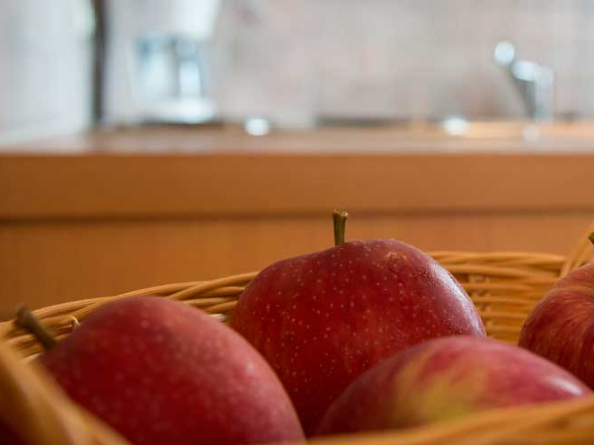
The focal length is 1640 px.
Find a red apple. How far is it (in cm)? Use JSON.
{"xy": [447, 386], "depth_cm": 46.0}
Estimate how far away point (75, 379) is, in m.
0.457
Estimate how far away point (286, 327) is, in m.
0.534
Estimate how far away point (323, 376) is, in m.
0.527
